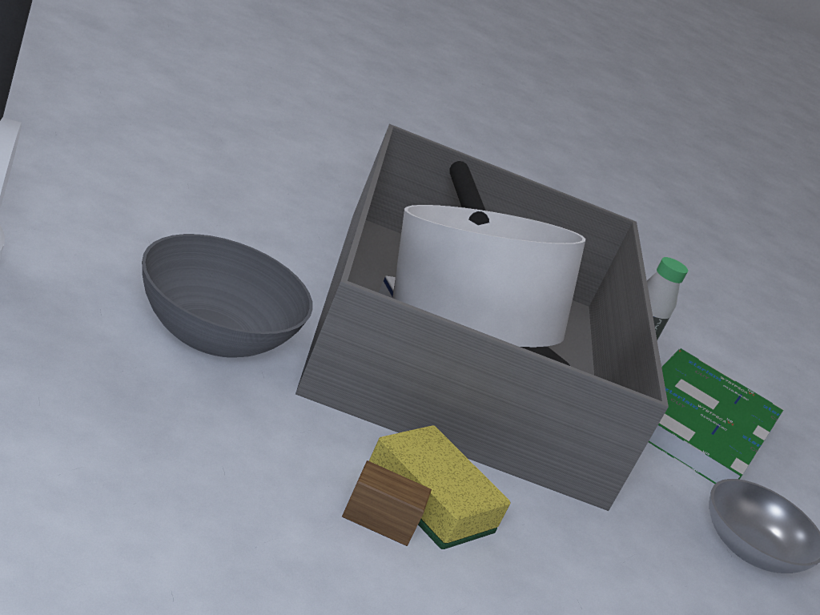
- the book at (711,419) distance from lens (metres): 1.3
- distance camera to the sponge at (450,482) (metres): 1.0
- measured depth of the block at (387,503) (metres): 1.0
